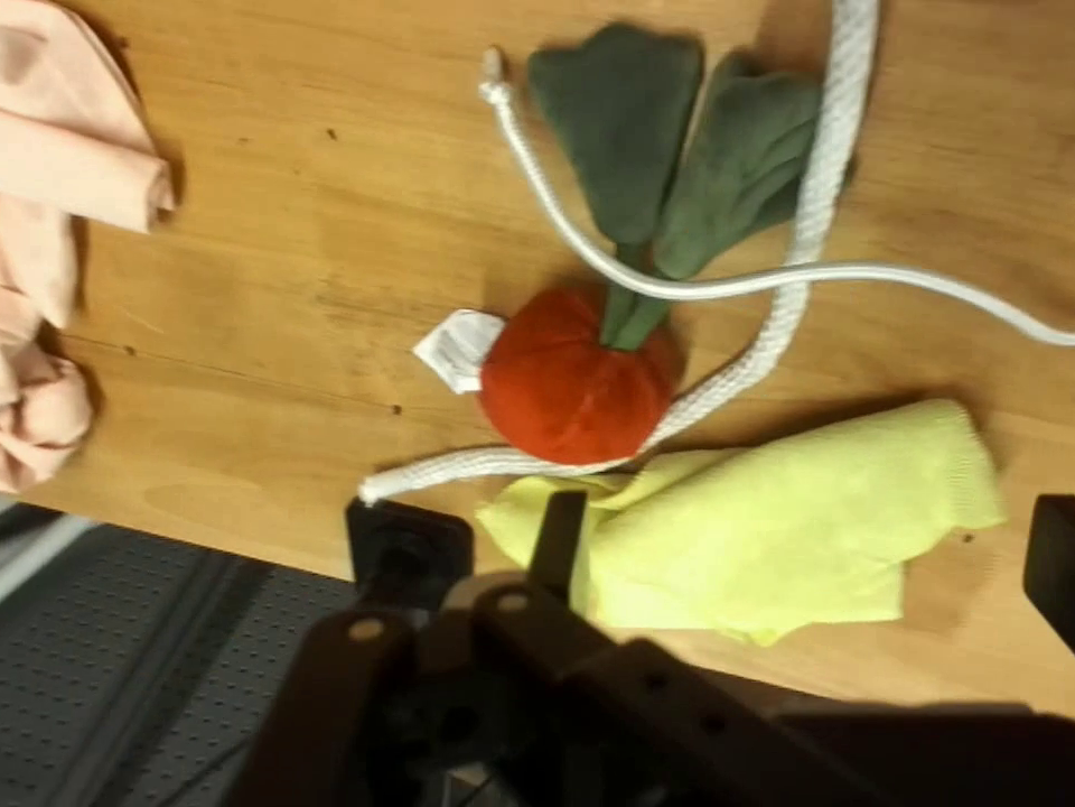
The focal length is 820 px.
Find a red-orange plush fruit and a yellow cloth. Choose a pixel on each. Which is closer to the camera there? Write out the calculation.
Red-orange plush fruit: pixel (576, 399), depth ≈ 32.0 cm
Yellow cloth: pixel (749, 541), depth ≈ 37.8 cm
Comparison: 32.0 < 37.8
Answer: red-orange plush fruit
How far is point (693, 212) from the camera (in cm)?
29.3
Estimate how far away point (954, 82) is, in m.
0.290
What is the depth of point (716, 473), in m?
0.367
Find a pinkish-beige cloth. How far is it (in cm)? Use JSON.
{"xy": [48, 158], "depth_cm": 34.7}
